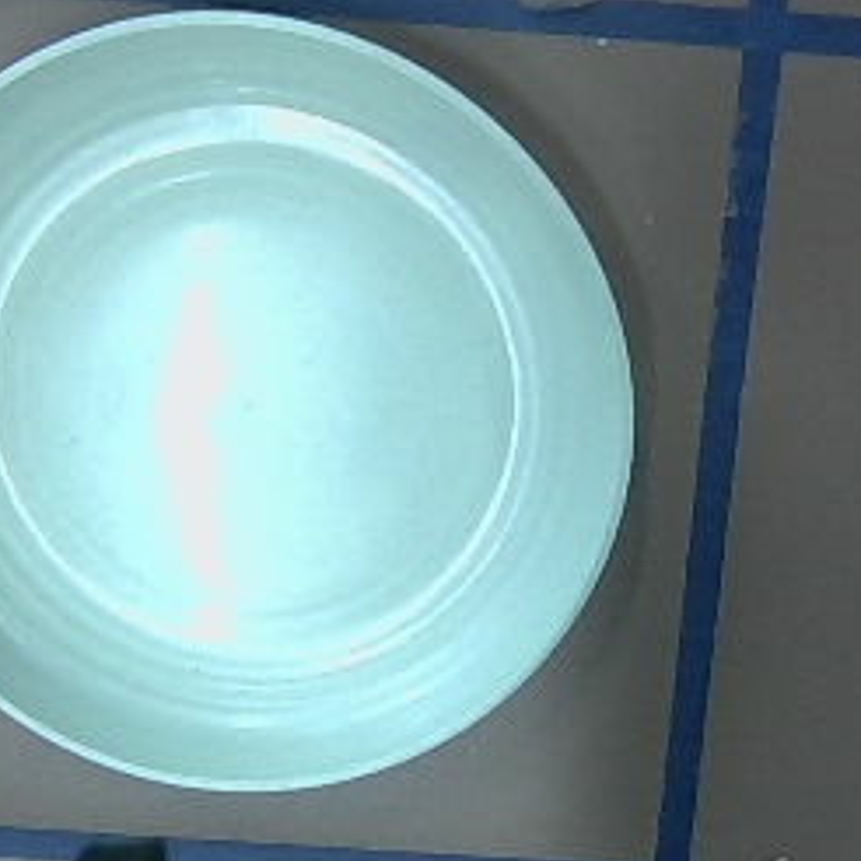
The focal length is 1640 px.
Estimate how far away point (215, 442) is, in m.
0.425
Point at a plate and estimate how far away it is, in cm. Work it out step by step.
Location: (232, 390)
Opposite edges: (232, 15), (232, 789)
Span in pixels = 789 − 15 = 774 px
Real span ≈ 19.6 cm
Distance from the camera = focal length × real span ÷ span in pixels = 1640 × 19.6 ÷ 774 = 41.5 cm
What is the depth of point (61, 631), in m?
0.432
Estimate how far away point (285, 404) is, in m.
0.422
